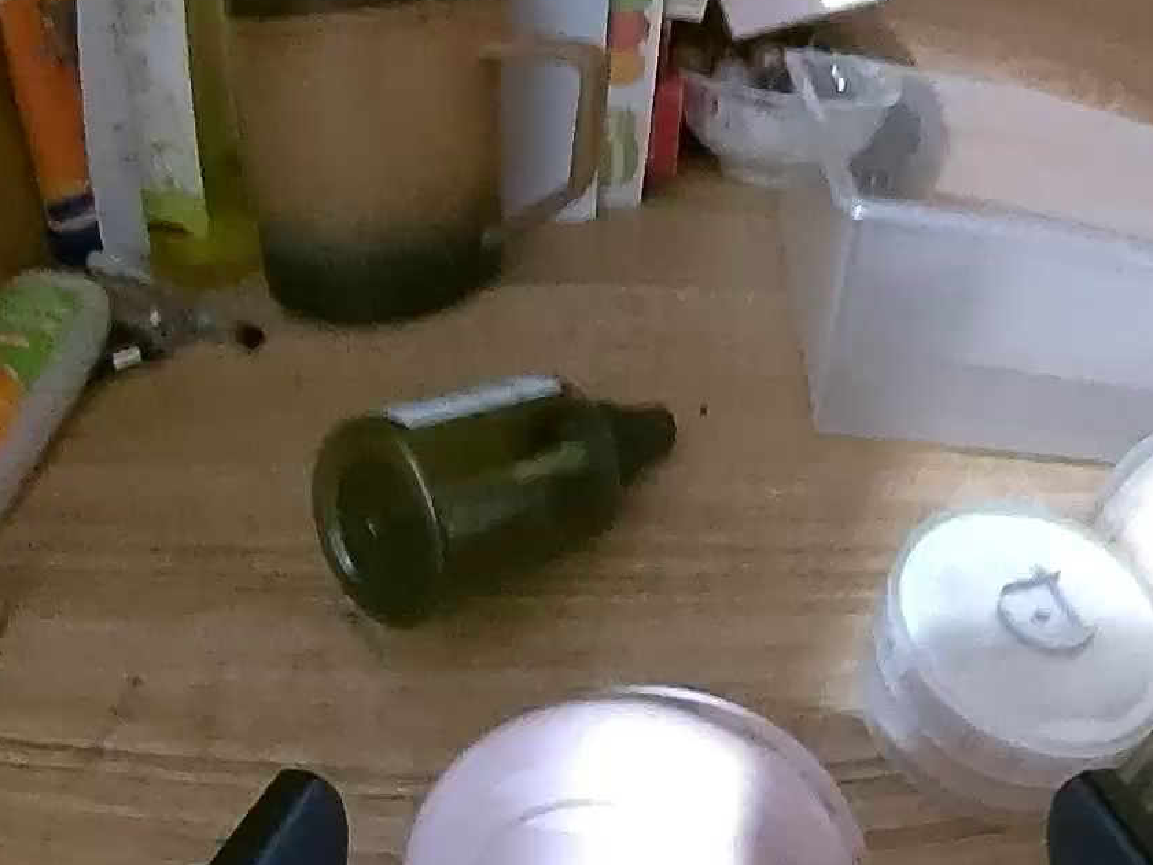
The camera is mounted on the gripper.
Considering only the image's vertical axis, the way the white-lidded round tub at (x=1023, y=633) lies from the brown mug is down.
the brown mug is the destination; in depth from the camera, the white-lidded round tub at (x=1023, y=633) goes farther
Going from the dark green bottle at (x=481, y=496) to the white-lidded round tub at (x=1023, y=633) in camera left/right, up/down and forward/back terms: 0.10 m right, 0.03 m down and 0.01 m back.
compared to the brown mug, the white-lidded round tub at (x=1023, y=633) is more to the right in this shot.
